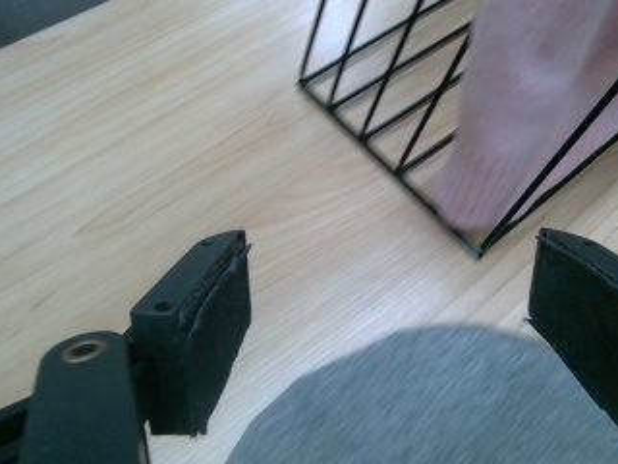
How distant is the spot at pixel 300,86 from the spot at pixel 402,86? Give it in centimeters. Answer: 6.6 cm
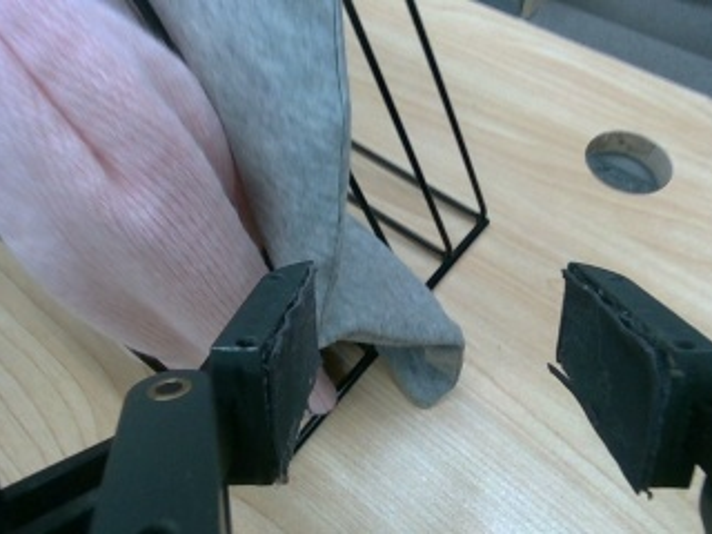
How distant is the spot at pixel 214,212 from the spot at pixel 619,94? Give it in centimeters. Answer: 29.9 cm
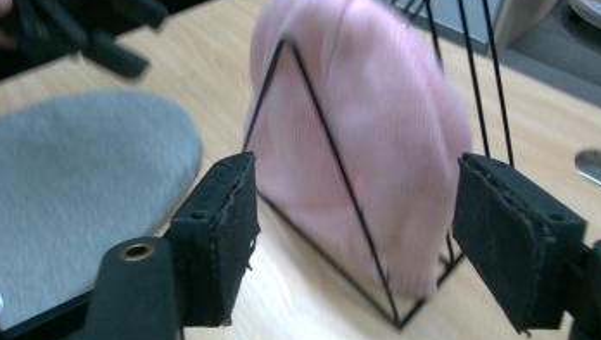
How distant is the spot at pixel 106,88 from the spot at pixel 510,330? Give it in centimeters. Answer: 46.8 cm
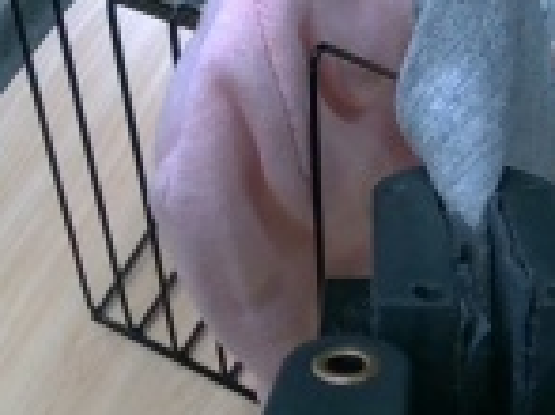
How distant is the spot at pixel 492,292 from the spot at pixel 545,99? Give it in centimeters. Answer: 3.7 cm
